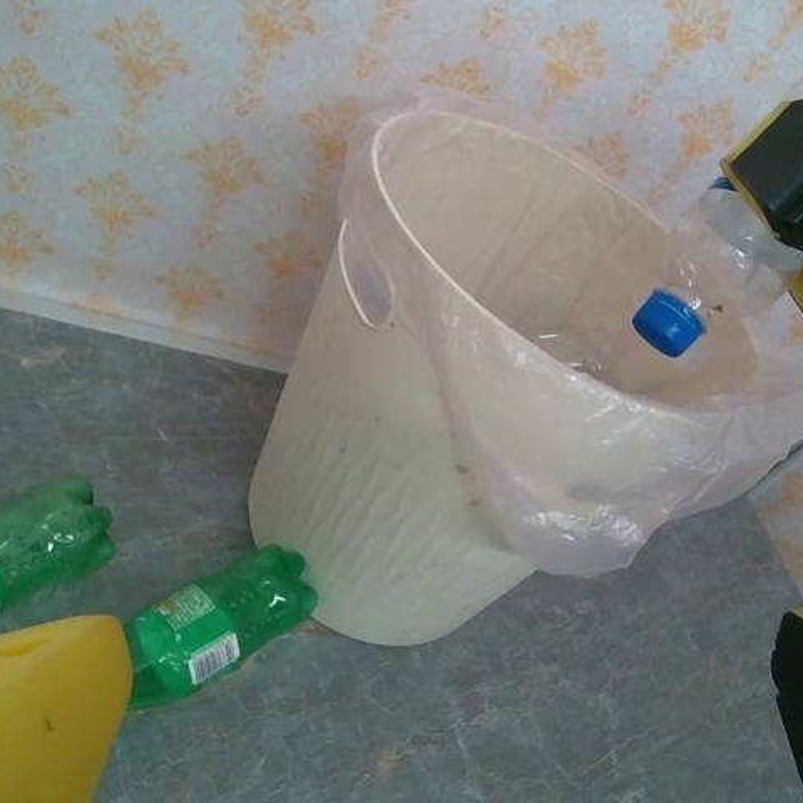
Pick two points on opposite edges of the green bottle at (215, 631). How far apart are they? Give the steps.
Actual size ≈ 5.6 cm
Opposite edges: (188, 585), (236, 666)
Size in pixels = √((236 - 188)² + (666 - 585)²) = 94 px
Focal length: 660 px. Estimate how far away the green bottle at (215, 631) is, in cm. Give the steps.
Depth = focal length · actual size / size in pixels = 660 · 5.6 / 94 = 39.3 cm
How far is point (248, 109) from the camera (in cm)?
49.1
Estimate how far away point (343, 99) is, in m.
0.496
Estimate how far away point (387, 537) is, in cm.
38.7
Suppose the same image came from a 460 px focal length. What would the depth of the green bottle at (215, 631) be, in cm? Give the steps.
Depth = focal length · actual size / size in pixels = 460 · 5.6 / 94 = 27.4 cm
